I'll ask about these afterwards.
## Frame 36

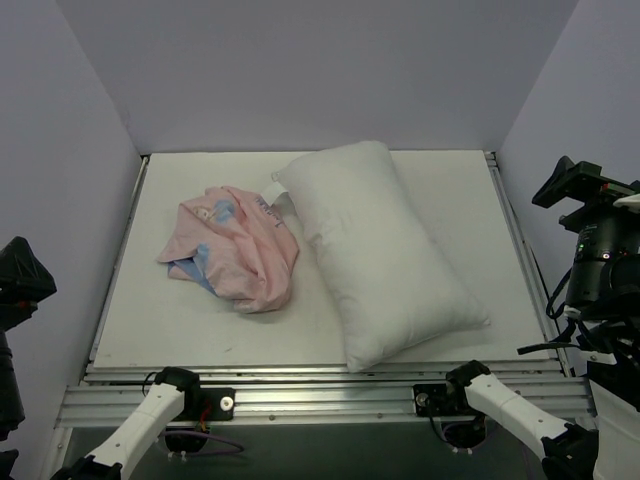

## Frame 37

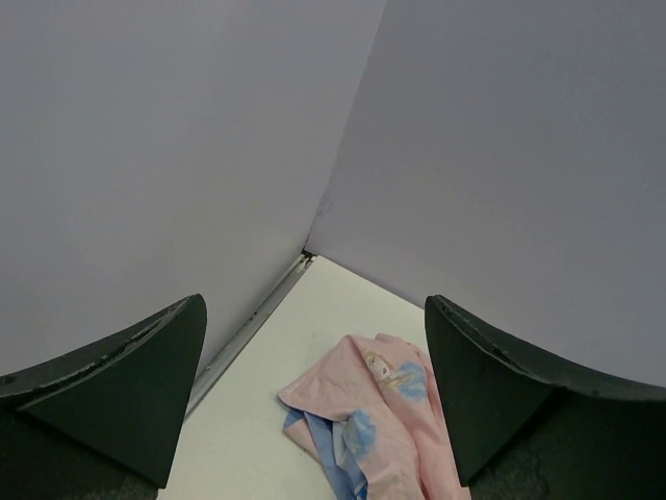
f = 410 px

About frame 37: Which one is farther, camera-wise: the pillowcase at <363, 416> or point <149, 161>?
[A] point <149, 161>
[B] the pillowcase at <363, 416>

[B] the pillowcase at <363, 416>

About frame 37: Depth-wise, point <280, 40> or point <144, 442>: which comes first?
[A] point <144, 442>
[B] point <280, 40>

[A] point <144, 442>

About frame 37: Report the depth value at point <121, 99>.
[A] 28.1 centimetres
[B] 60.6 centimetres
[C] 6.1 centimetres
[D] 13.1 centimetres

[A] 28.1 centimetres

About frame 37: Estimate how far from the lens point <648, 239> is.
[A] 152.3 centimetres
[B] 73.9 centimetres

[B] 73.9 centimetres

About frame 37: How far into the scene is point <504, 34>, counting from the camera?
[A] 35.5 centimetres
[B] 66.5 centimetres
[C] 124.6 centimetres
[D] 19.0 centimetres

[B] 66.5 centimetres

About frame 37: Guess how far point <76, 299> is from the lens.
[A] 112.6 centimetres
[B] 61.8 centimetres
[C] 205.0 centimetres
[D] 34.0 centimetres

[D] 34.0 centimetres

